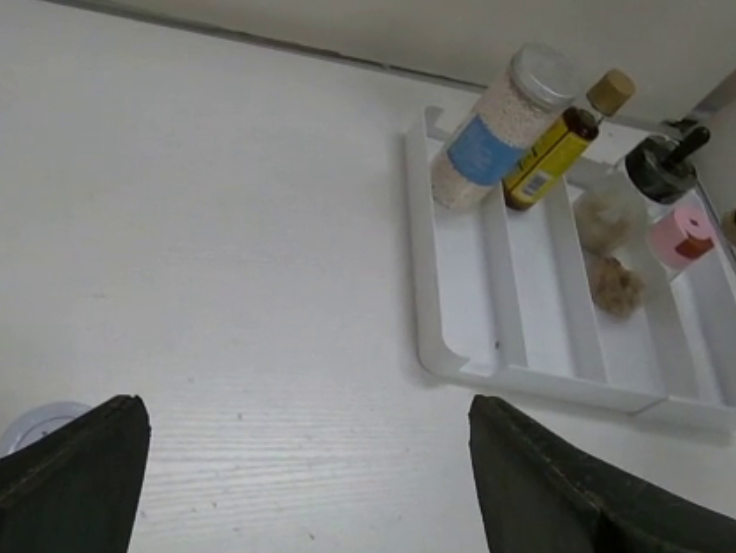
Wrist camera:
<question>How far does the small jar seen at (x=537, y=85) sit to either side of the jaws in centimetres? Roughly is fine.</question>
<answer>16 cm to the right</answer>
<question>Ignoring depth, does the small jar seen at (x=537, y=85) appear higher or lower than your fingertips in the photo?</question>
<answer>higher</answer>
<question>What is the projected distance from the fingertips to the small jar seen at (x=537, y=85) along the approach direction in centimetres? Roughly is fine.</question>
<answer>around 39 cm</answer>
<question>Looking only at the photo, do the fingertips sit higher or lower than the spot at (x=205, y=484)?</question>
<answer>higher</answer>
